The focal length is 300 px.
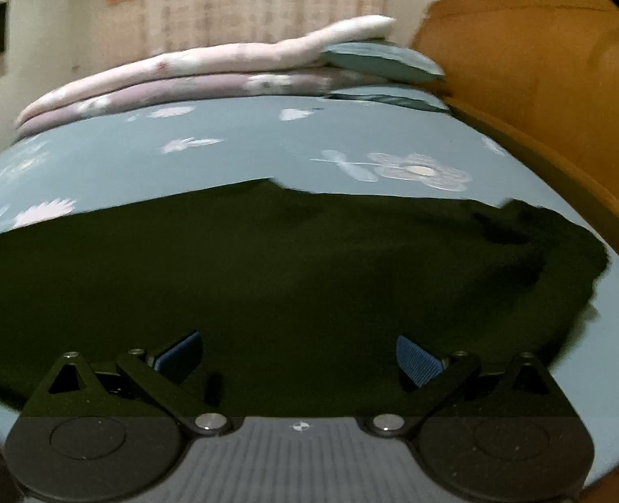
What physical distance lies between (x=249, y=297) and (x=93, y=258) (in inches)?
6.12

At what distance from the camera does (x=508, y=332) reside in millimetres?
155

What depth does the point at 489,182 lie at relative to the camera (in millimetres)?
409

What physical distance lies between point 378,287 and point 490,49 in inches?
35.03

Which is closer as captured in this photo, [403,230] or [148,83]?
[403,230]

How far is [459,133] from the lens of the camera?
0.66 meters

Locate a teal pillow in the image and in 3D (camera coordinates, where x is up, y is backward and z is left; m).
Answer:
(379, 62), at (0.624, -0.836, -0.233)

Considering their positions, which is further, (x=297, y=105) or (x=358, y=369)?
(x=297, y=105)

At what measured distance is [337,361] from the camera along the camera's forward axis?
0.16 metres

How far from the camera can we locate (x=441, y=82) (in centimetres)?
88.2

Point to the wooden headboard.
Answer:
[554, 88]

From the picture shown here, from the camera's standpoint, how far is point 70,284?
0.634 feet

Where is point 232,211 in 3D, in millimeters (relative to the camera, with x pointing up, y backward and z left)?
(38, -275, 72)

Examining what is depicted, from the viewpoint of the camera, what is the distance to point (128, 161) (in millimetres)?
435

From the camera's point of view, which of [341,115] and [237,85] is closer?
[341,115]

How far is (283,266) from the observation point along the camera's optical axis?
0.724 ft

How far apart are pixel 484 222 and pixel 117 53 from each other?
9.692 feet

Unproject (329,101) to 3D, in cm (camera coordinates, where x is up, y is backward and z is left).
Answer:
(44.9, -82.6, -6.1)

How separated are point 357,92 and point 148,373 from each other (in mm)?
1016
